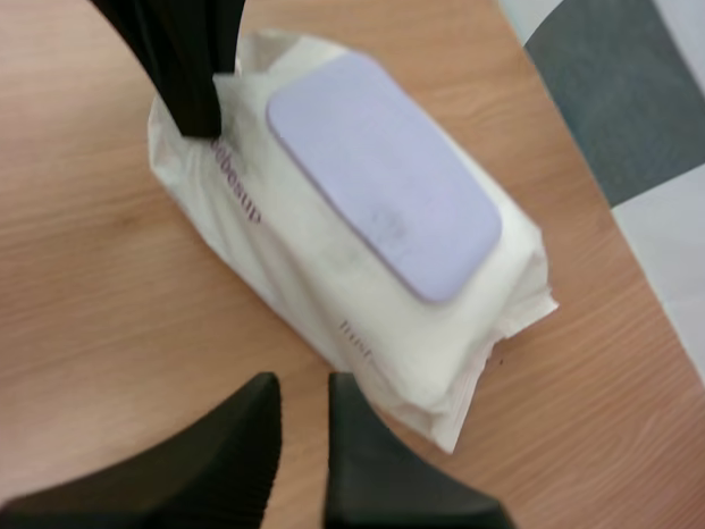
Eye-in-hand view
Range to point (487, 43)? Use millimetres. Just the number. 351
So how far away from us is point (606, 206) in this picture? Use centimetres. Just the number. 33.7
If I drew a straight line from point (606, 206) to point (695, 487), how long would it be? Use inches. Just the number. 7.9
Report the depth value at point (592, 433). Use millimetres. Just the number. 272
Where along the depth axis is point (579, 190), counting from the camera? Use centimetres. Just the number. 33.3
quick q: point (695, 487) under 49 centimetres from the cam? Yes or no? yes
